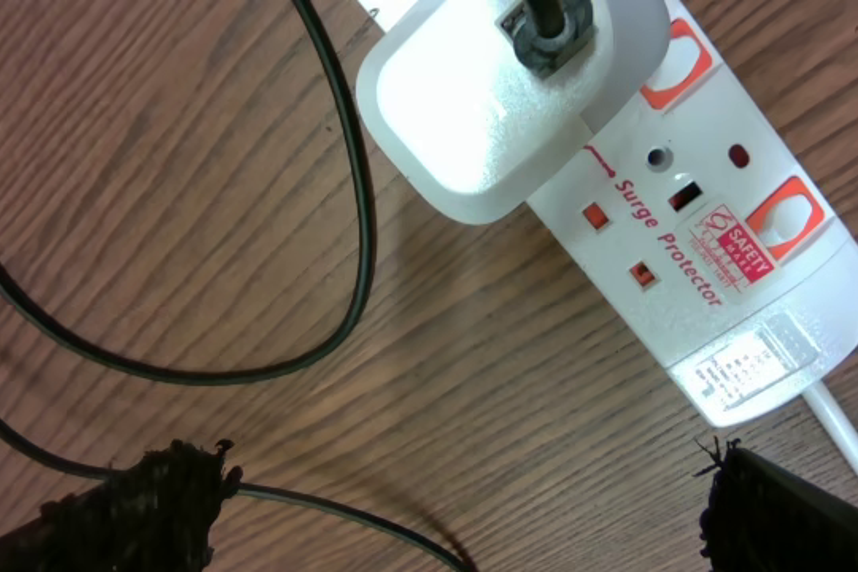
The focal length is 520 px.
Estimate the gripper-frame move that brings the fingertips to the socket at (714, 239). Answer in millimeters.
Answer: right by 69, then up by 23, then forward by 66
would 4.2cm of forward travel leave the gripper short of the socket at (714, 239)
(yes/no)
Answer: yes
